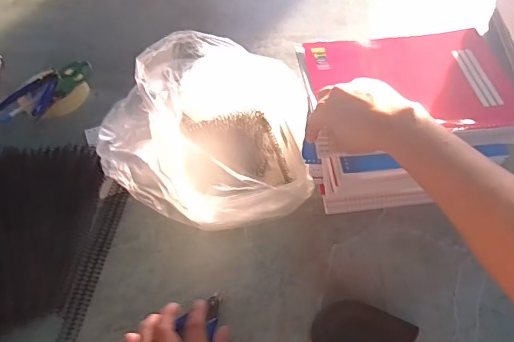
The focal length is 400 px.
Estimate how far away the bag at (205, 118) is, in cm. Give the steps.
Opposite edges: (98, 129), (305, 129)
Actual size ≈ 29.7 cm
Size in pixels = 305 − 98 = 207 px
Depth = focal length × actual size / size in pixels = 400 × 29.7 / 207 = 57.4 cm
